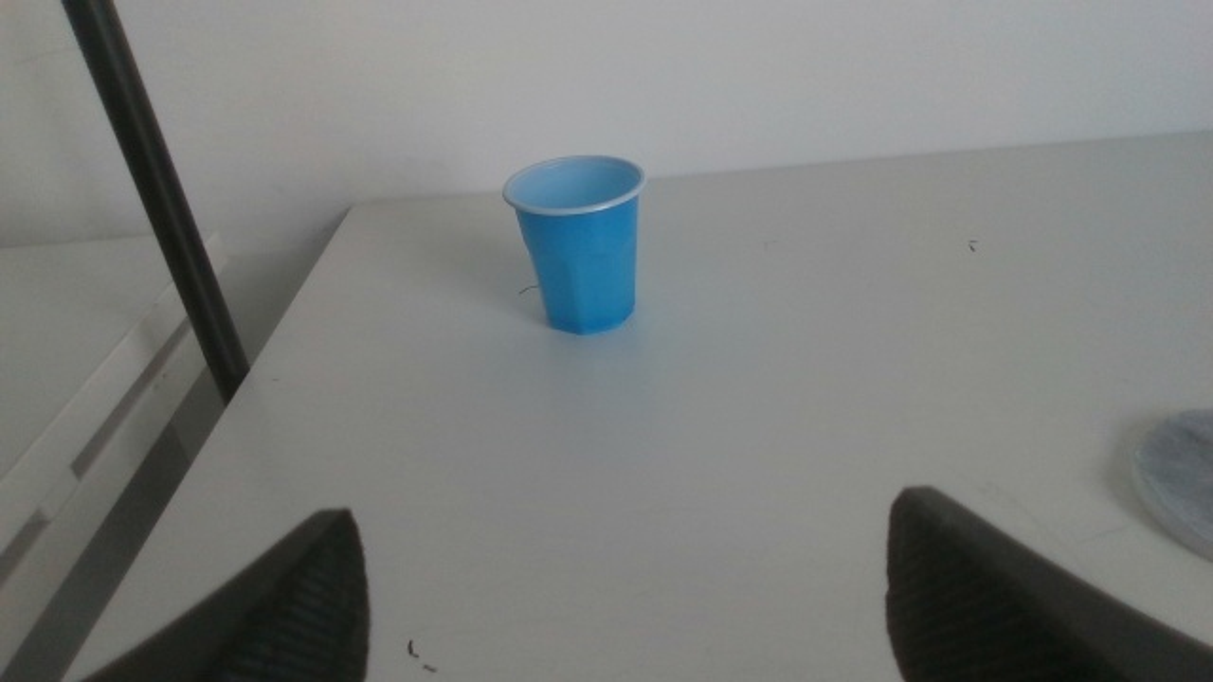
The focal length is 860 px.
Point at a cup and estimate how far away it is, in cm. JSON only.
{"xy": [577, 241], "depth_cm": 41.5}
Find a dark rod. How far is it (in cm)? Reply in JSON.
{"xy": [163, 190], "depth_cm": 42.3}
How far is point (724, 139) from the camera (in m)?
0.61
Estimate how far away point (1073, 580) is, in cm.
9.1
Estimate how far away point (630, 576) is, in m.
0.31
